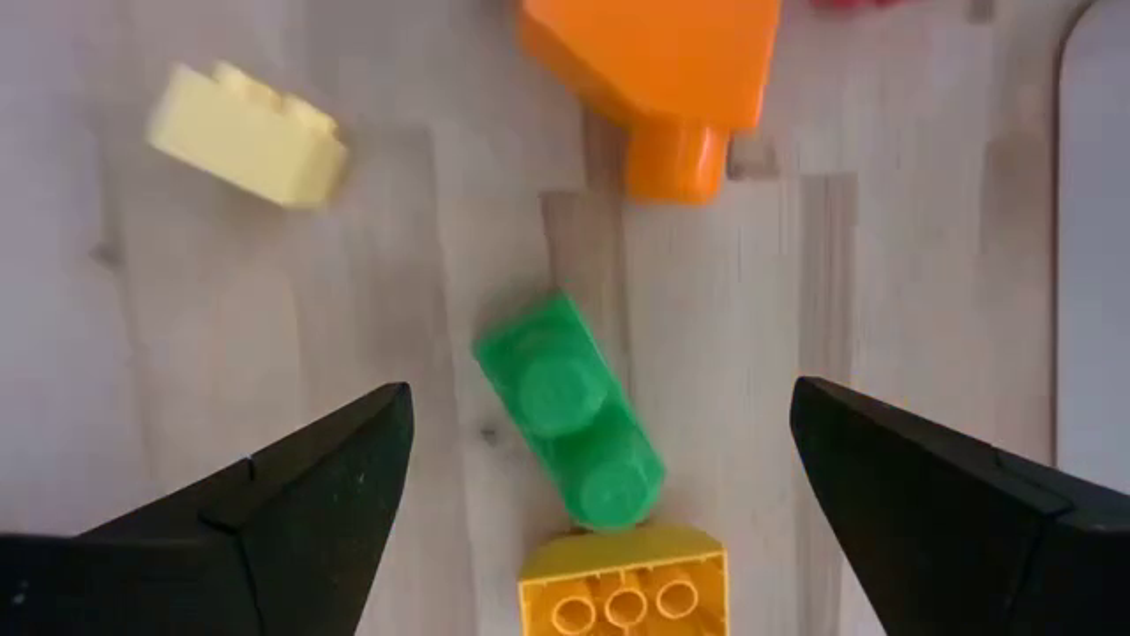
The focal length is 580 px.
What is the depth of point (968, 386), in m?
0.20
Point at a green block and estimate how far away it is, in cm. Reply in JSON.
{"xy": [539, 355], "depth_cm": 14.2}
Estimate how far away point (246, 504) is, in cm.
6.3
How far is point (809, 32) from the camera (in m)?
0.17
